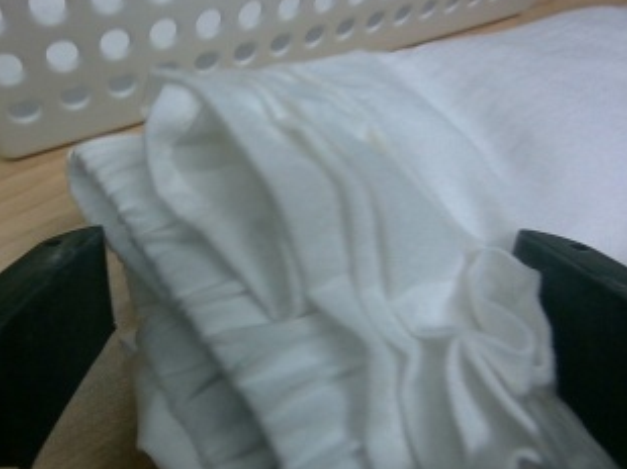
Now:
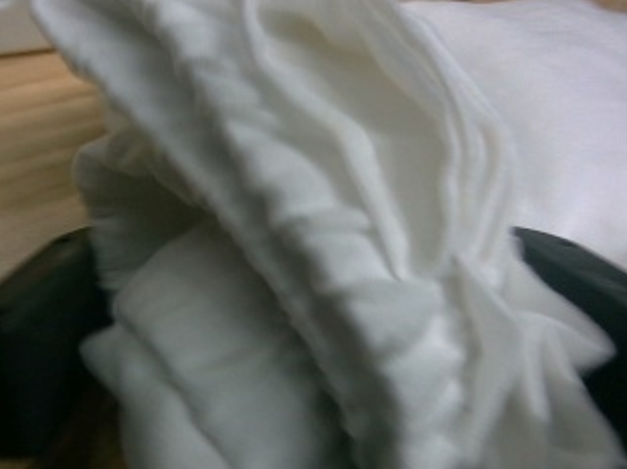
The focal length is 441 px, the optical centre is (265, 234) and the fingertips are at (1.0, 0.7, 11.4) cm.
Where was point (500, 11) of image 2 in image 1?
[509, 37]
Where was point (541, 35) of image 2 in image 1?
[547, 54]
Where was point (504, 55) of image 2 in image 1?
[506, 77]
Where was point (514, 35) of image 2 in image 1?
[518, 58]
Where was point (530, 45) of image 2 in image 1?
[535, 65]
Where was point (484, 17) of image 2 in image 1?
[488, 46]
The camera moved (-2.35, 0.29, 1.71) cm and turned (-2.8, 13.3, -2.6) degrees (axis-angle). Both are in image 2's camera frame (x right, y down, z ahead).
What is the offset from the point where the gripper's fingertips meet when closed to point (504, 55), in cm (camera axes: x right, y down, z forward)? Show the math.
Same point in image 1: (506, 77)
Lens distortion: small
Without the rotation = (506, 77) rotated by (2.8, -13.3, 2.6) degrees = (396, 76)
Disparity in x = 396 − 504 = -108 px
Pixels from centre = 396 − 265 = 131 px
Depth = (focal length × move right − pixels from centre × move ahead) / disparity = (441 × (-2.35) − 131 × 1.71) / (-108) = (-1036.35 − 224.01) / (-108) = -1260.36 / (-108) = 11.7 cm
Right of the camera = (x − centre x) × depth / focal length = (504 − 265) × 11.7 / 441 = 6.3 cm
Down from the camera = (y − centre y) × depth / focal length = (55 − 234) × 11.7 / 441 = -4.7 cm
Offset = (right, down, depth) − fingertips = (6.3, -4.7, 11.7) − (1.0, 0.7, 11.4) = (5.3, -5.4, 0.3) cm
If I closed now, would that point be between the fingertips? no
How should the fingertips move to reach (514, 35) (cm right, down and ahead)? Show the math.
Same point in image 1: (518, 58)
Lens distortion: small
Without the rotation = (518, 58) rotated by (2.8, -13.3, 2.6) degrees = (407, 60)
Disparity in x = 407 − 514 = -107 px
Pixels from centre = 407 − 265 = 142 px
Depth = (focal length × move right − pixels from centre × move ahead) / disparity = (441 × (-2.35) − 142 × 1.71) / (-107) = (-1036.35 − 242.82) / (-107) = -1279.17 / (-107) = 12.0 cm
Right of the camera ≈ 6.9 cm
Down from the camera ≈ -5.5 cm
Offset = (right, down, depth) − fingertips = (6.9, -5.5, 12.0) − (1.0, 0.7, 11.4) = (5.9, -6.2, 0.6) cm
If I closed now, would that point be between the fingertips? no
